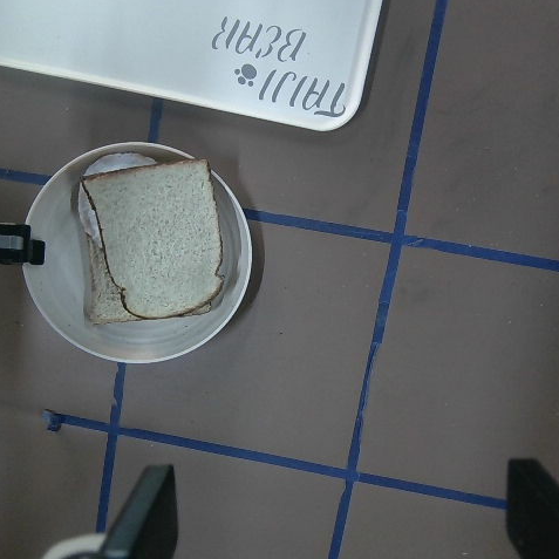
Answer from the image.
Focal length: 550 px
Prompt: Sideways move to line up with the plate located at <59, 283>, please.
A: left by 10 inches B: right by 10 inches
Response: A

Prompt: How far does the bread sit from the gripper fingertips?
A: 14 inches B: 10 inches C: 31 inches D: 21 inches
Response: A

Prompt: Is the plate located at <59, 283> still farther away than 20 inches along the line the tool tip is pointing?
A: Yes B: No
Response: B

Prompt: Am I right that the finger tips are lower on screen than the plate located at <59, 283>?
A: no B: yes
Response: B

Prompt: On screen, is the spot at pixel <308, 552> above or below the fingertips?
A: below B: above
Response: A

